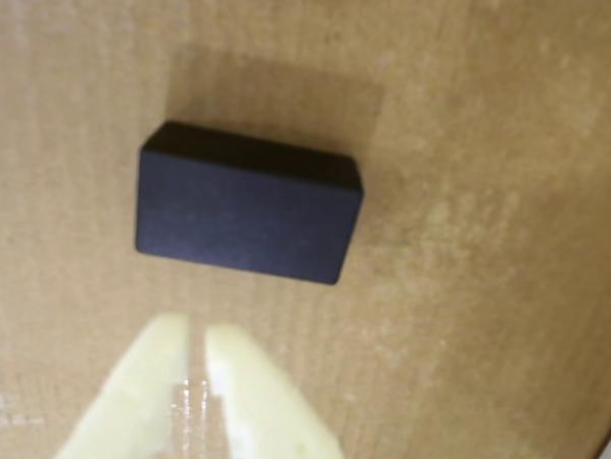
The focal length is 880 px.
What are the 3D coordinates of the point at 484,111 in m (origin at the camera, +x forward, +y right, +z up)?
(0.147, 0.030, 0.020)

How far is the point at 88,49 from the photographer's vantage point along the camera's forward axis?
13.4 centimetres

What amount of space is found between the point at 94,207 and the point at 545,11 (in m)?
0.083

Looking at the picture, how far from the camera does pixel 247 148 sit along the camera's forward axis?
0.457ft

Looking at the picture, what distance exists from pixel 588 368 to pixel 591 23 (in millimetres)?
82

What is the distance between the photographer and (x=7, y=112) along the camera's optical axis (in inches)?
5.56

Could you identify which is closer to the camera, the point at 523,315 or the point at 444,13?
the point at 444,13

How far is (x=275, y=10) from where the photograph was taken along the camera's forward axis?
13.1cm

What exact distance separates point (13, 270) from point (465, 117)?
8.7 cm

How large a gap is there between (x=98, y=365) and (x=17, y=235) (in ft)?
0.118

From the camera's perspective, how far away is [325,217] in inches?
5.35

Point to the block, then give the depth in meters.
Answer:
[247,203], 0.134 meters

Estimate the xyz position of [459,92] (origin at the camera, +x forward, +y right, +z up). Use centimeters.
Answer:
(14.4, 2.5, 2.3)

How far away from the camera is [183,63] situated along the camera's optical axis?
13.7 cm

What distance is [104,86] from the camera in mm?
139

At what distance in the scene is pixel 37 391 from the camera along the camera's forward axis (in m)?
0.183

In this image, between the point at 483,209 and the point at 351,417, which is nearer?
the point at 483,209

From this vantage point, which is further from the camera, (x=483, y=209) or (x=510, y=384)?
(x=510, y=384)
